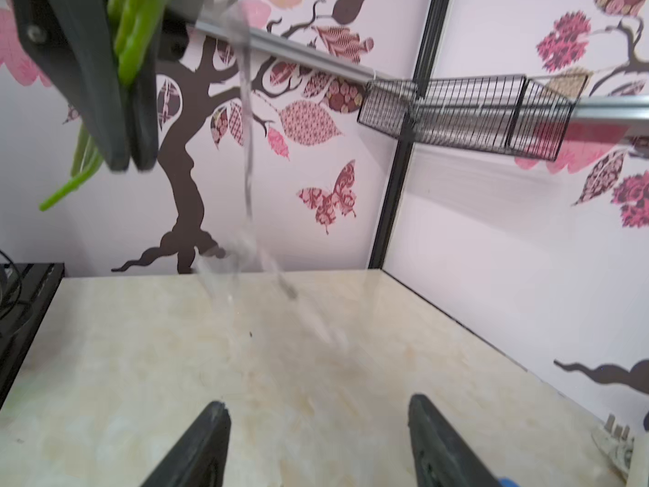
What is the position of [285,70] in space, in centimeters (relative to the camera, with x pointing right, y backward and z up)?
(-8.3, -65.4, 34.5)

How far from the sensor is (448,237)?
74.3 centimetres

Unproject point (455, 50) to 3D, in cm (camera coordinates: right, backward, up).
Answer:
(30.6, -72.4, 42.1)

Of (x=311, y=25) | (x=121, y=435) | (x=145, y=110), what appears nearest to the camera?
(x=145, y=110)

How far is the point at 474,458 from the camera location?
70mm

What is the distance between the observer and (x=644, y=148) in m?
0.468

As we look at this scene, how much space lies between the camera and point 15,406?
0.978 feet

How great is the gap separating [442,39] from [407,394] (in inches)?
29.66

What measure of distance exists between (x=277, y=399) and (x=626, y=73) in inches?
26.54

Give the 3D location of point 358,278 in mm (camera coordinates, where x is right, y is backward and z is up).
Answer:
(87, -790, -83)

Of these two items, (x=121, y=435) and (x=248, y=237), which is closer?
(x=121, y=435)

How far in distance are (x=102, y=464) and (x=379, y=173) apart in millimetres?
770

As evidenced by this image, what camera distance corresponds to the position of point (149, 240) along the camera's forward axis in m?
0.634

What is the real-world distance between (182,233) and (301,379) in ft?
1.359

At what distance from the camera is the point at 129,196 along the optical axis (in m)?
0.591

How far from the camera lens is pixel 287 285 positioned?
26.44 inches

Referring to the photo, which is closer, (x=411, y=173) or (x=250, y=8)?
(x=250, y=8)

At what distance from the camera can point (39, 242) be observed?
1.796 feet

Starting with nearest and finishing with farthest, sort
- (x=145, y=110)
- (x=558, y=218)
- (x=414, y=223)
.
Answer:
(x=145, y=110) < (x=558, y=218) < (x=414, y=223)

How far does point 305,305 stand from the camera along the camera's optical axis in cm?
61.2

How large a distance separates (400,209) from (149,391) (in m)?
0.716

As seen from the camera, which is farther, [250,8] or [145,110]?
[250,8]

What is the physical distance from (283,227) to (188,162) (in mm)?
256
